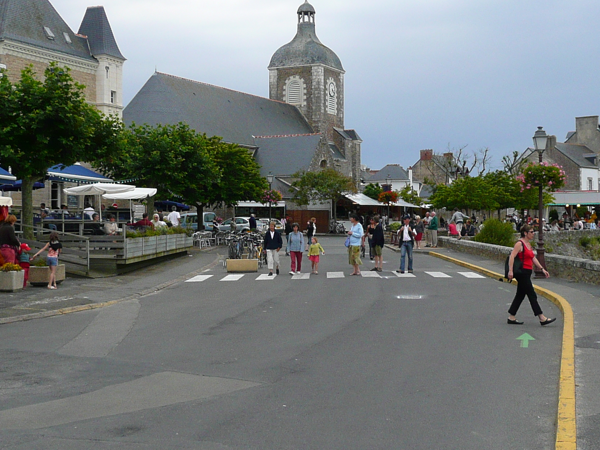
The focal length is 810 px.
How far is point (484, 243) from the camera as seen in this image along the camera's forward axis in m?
29.9

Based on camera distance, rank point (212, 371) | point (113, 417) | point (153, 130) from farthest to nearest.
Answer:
1. point (153, 130)
2. point (212, 371)
3. point (113, 417)

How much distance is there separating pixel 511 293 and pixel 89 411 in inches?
451

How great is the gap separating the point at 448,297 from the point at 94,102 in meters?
47.8

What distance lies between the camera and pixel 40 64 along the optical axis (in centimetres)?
5313

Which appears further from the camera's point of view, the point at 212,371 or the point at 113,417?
the point at 212,371

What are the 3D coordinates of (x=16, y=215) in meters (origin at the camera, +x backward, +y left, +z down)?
(-27.61, 9.61, -0.34)

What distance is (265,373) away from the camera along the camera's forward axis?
8397mm

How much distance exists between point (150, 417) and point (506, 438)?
9.23 ft

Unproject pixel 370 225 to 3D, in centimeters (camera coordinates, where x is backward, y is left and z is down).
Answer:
(-3045, -266, 1)

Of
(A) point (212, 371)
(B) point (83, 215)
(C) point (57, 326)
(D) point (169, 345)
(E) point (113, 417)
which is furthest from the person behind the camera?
(B) point (83, 215)

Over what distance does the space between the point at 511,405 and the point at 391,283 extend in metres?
12.3

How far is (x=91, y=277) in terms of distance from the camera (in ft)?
67.9

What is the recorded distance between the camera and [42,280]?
17947 mm

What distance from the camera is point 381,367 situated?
856cm

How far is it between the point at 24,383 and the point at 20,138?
1495 cm

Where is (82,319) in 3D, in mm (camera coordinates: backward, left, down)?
(-13414, 3567, 1552)

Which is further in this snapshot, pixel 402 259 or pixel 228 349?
pixel 402 259

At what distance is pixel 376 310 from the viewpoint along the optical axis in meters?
13.7

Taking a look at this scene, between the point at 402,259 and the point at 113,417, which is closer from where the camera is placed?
the point at 113,417

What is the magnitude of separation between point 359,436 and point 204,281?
1513cm

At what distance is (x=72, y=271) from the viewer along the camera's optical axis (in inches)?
839

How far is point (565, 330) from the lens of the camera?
10824 mm
